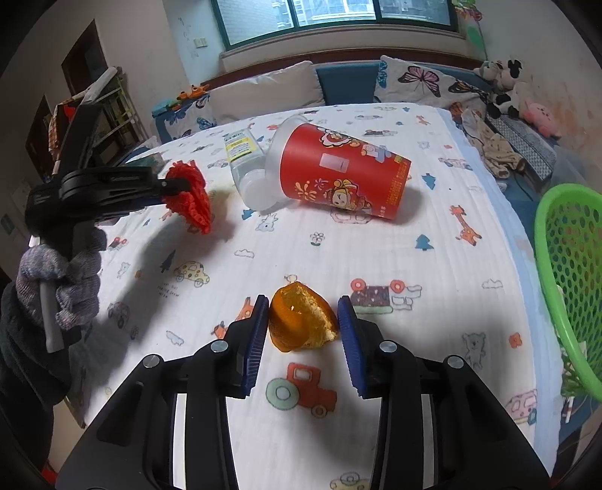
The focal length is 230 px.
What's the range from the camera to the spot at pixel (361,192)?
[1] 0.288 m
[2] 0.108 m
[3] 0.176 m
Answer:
3
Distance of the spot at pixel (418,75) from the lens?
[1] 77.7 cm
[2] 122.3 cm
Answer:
1
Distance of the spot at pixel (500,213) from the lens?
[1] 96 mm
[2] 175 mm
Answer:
2
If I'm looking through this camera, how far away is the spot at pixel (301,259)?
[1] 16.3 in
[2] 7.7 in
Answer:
2
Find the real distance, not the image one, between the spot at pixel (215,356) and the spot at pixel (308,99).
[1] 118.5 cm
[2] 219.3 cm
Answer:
1
